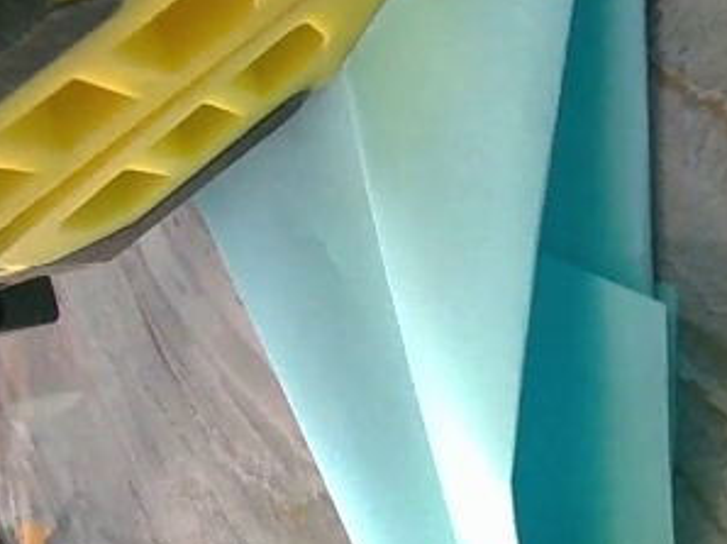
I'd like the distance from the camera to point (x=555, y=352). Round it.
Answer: around 0.08 metres
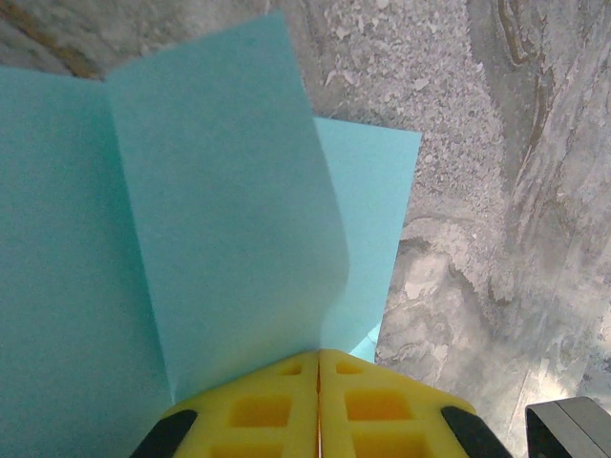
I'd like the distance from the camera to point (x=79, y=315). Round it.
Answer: around 0.05 metres
